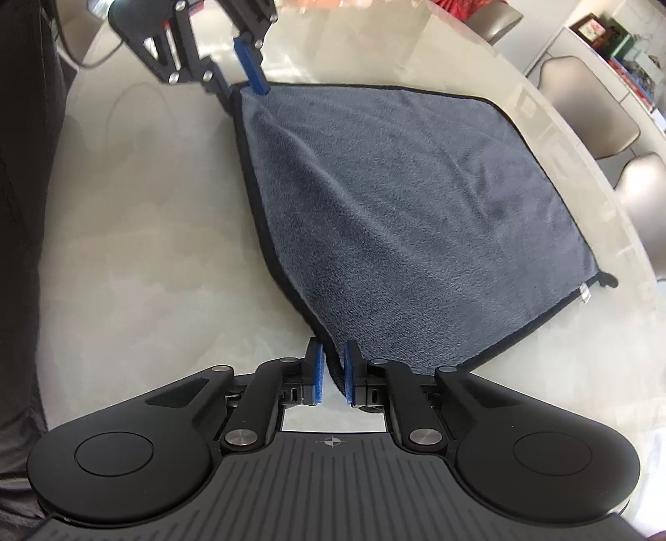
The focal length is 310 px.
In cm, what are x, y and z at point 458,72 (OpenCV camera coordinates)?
(20.4, -32.7, 39.9)

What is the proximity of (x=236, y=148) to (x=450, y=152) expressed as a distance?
19.9 cm

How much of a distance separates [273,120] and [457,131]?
197mm

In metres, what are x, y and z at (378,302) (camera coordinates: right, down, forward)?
(0.029, 0.018, 0.194)

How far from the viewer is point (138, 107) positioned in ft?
0.703

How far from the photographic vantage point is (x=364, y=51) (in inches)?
13.42

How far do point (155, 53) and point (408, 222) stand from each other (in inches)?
8.63

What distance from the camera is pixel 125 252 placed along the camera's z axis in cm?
16.6

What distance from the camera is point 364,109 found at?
267 millimetres

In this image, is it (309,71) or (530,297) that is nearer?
(530,297)

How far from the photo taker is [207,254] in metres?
0.181

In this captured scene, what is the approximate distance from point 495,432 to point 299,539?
0.146 ft

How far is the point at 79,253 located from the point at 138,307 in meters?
0.064

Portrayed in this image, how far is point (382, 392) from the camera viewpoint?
94 millimetres

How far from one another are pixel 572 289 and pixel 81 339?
0.421 m

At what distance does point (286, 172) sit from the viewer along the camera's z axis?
21.2 centimetres

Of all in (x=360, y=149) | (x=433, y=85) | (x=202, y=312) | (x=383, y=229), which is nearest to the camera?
(x=202, y=312)

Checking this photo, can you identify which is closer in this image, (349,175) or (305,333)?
(305,333)

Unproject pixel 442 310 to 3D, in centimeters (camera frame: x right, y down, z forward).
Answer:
(7.6, 2.6, 20.4)

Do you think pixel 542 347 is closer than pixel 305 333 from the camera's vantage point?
No

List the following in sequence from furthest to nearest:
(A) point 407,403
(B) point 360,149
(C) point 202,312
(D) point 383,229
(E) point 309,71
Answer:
(E) point 309,71 > (B) point 360,149 > (D) point 383,229 > (C) point 202,312 > (A) point 407,403

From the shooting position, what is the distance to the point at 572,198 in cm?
34.3

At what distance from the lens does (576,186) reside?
0.365m
